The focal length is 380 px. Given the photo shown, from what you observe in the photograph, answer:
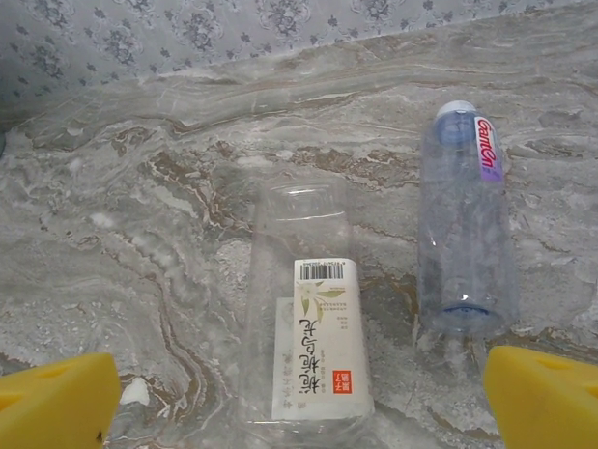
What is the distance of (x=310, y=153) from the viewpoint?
0.36 meters

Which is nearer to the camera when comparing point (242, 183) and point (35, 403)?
point (35, 403)

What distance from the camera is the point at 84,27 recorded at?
1.607 ft

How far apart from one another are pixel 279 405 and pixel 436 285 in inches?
4.67

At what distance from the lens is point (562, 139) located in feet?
1.01

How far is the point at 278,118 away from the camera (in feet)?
1.31

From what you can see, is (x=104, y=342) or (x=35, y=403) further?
(x=104, y=342)

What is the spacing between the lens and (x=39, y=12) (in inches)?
18.74

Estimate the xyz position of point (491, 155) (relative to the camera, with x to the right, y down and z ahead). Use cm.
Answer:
(12.7, -4.5, 24.9)

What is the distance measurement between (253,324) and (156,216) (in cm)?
15.2

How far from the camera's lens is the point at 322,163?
34.8 cm

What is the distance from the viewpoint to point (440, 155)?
10.48 inches

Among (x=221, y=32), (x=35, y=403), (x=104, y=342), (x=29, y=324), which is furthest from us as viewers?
(x=221, y=32)

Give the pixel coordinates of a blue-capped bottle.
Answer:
(465, 244)

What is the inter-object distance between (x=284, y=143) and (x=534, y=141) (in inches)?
8.67

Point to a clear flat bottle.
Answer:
(310, 331)

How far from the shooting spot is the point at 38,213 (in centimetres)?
38.5

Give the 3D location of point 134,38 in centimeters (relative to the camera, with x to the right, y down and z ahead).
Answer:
(-21.9, -24.9, 49.8)

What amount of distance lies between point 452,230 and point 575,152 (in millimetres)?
160
